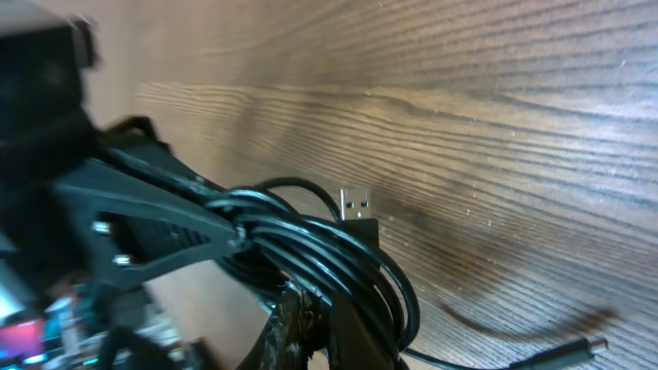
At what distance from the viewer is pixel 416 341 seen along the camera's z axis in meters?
0.213

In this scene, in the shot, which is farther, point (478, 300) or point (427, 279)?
point (427, 279)

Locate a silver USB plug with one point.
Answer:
(357,204)

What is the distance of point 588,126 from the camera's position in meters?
0.144

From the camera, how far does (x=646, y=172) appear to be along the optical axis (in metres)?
0.131

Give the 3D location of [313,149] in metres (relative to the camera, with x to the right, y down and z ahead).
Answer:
(-0.011, -0.028, 0.280)

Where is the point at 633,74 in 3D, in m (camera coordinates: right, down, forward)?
(0.123, -0.044, 0.132)

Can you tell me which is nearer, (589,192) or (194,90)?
(589,192)

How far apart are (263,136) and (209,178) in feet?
0.471

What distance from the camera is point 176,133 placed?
529 mm

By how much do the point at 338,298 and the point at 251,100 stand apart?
0.998 feet

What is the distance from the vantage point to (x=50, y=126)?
0.464 feet

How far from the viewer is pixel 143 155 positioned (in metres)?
0.158

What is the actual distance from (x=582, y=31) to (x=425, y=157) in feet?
0.306

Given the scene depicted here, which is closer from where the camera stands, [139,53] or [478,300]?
[478,300]

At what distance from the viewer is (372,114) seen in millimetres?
232

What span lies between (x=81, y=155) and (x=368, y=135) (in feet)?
0.545

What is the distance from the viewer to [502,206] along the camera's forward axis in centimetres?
17.1
